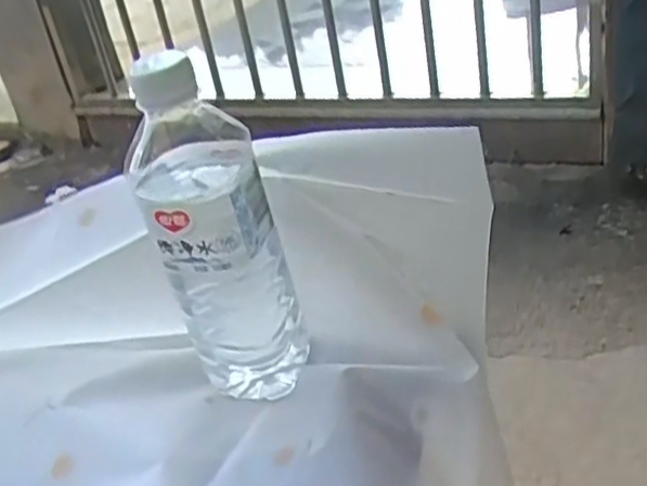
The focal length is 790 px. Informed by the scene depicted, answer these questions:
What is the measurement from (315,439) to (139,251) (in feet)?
0.554

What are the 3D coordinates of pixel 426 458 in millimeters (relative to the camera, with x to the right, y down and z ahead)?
(55, 116, 422)

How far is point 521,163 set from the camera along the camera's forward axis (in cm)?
174.4

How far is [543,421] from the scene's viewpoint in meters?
1.131

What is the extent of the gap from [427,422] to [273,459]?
0.087 m

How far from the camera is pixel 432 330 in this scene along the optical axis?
447 millimetres

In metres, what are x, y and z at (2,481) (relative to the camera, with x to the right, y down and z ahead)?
(-0.186, 0.138, 0.469)

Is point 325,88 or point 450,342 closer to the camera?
point 450,342

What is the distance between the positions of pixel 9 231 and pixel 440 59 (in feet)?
6.036

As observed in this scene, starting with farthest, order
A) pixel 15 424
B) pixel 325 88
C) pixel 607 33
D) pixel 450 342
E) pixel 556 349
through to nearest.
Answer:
pixel 325 88, pixel 607 33, pixel 556 349, pixel 15 424, pixel 450 342

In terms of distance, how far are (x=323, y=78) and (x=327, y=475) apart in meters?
1.817

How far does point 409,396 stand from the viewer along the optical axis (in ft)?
1.459

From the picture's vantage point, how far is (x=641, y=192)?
1582 mm

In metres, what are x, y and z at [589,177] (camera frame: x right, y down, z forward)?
(0.573, -0.142, 1.677)

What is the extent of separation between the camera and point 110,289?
519mm

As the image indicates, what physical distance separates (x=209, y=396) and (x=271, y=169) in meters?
0.146

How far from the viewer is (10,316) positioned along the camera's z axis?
519 millimetres

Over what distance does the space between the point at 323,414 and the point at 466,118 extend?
1.463 meters

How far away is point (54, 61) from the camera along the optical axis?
7.414ft

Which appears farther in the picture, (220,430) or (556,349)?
(556,349)

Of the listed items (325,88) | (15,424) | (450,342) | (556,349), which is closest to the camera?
(450,342)

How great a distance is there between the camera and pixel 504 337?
1.296 m
